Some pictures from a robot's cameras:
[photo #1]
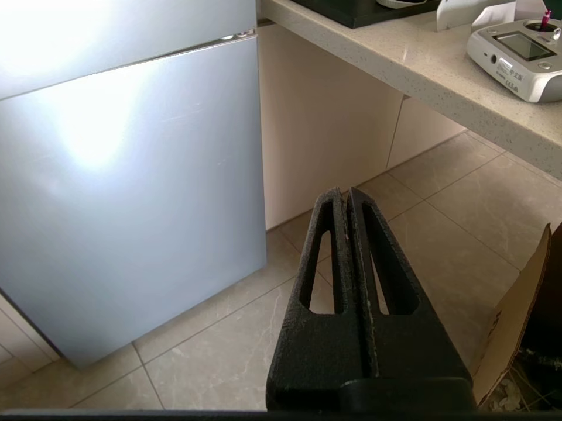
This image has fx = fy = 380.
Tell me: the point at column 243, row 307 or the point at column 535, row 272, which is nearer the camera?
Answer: The point at column 535, row 272.
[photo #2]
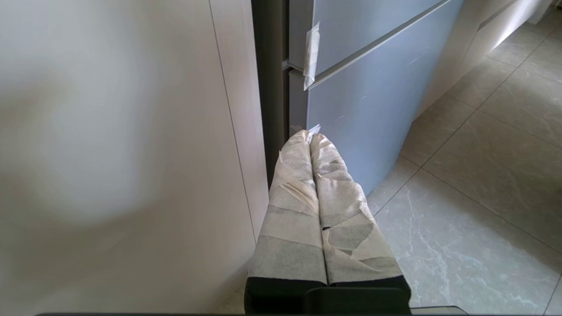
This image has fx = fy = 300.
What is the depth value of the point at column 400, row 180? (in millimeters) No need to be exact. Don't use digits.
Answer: One thousand three hundred seventy-three millimetres.
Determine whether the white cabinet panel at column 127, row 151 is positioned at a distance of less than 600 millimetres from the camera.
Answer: Yep.
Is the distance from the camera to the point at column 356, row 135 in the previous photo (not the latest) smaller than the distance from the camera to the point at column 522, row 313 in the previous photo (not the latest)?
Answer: Nope.
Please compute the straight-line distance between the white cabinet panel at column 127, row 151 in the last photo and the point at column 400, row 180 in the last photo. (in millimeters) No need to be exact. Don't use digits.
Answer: One thousand two hundred twenty-nine millimetres.
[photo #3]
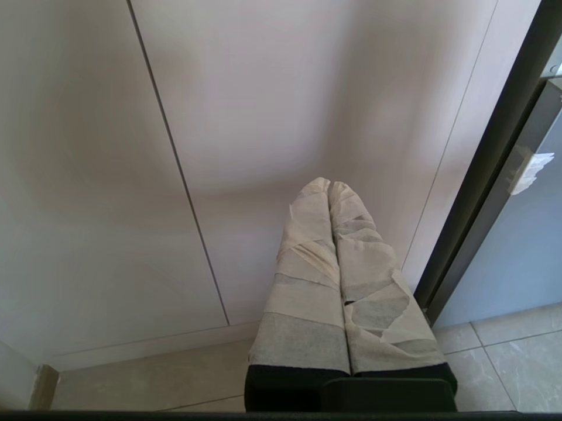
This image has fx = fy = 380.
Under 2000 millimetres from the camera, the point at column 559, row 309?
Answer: Yep.
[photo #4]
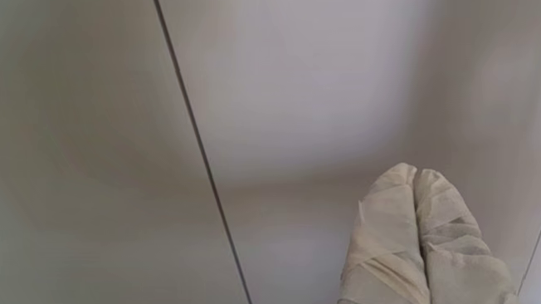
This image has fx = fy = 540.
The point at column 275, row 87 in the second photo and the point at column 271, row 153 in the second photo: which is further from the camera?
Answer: The point at column 271, row 153 in the second photo.
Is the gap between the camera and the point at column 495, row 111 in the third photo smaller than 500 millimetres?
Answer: Nope.
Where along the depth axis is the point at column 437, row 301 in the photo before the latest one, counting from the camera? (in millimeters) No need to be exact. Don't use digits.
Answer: One thousand twenty-three millimetres.
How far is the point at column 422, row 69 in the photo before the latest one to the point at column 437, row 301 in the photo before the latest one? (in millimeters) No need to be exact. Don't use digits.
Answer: Six hundred ninety-three millimetres.
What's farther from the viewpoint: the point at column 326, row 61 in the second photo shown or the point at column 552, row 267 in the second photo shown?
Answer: The point at column 552, row 267 in the second photo shown.
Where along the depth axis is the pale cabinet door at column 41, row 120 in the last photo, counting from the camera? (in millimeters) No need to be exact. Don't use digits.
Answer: Five hundred sixty-eight millimetres.
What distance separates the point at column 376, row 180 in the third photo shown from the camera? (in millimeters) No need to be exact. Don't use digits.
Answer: Seven hundred seven millimetres.
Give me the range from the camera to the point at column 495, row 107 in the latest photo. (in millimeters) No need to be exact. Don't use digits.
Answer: Six hundred six millimetres.
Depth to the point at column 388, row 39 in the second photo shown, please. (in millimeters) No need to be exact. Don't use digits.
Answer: Six hundred millimetres.
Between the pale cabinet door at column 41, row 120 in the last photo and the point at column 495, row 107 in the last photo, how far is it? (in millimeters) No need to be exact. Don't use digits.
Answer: Four hundred seventy-six millimetres.
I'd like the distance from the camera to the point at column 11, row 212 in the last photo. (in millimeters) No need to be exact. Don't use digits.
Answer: Six hundred forty-six millimetres.
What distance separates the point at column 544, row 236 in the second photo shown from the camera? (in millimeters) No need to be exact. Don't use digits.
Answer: One thousand one hundred eighty-nine millimetres.
